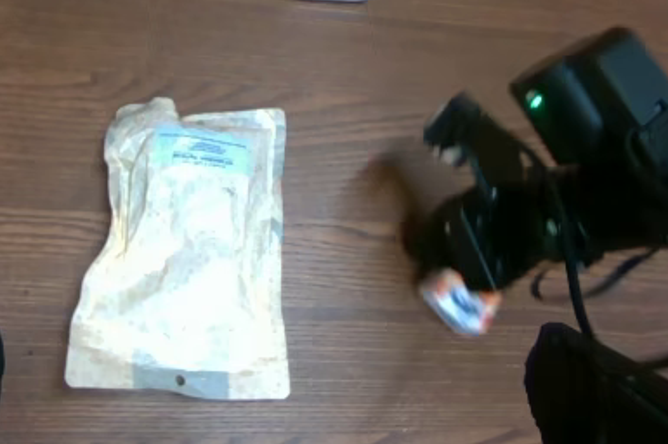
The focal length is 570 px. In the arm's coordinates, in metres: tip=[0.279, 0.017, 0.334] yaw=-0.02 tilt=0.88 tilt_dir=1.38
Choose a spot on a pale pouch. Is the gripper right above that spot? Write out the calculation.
Pale pouch: at (177, 319)
Going straight down, the gripper lands at: (159, 375)
Gap right in the image ~ 0.009 m
Gap up in the image ~ 0.036 m
Image right, in the arm's axes = (cos(yaw), sin(yaw)) = (cos(-0.02), sin(-0.02)) = (1.000, -0.020)
Image up, in the arm's axes = (-sin(yaw), cos(yaw)) = (0.020, 1.000)
Move = gap right * image right + gap up * image up = 0.009 * (1.000, -0.020) + 0.036 * (0.020, 1.000) = (0.010, 0.036) m
New position = tip + move = (0.279, 0.017) + (0.010, 0.036) = (0.289, 0.053) m
Length of the move = sqrt(0.010**2 + 0.036**2) = 0.037 m
Lined up (within 0.02 m)? 0.037 >= 0.02, so no
